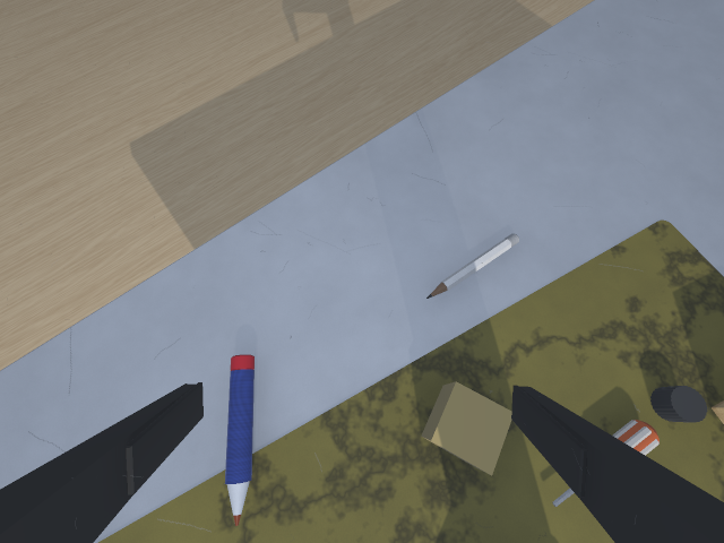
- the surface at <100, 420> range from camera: 245 mm
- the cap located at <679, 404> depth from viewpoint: 231 mm
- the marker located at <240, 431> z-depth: 227 mm
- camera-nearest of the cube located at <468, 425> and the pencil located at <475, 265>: the cube
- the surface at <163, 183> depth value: 1169 mm
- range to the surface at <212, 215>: 1124 mm
